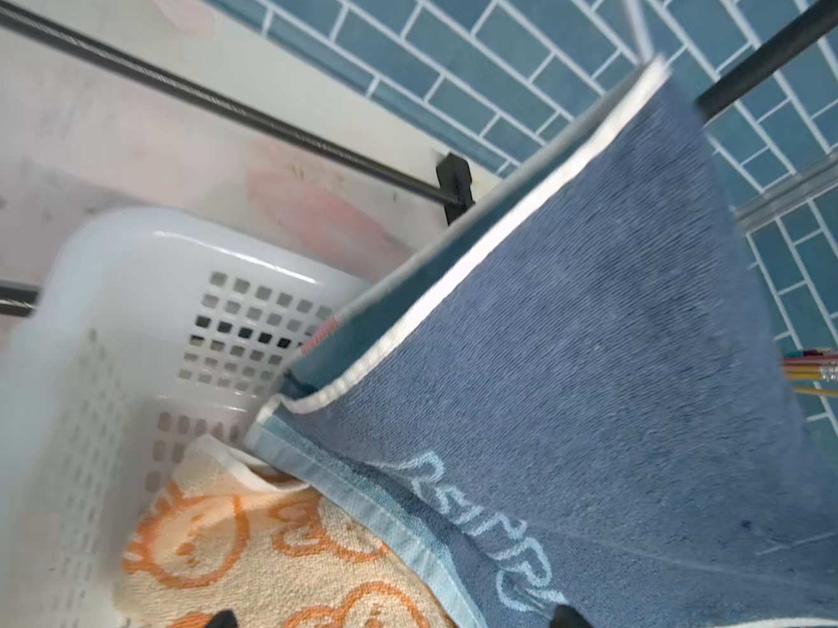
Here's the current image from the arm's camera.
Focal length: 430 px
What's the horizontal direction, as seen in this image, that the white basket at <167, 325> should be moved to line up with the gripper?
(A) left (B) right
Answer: B
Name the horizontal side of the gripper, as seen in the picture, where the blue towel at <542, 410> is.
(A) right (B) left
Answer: A
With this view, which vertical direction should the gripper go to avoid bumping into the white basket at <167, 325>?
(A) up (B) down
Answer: B
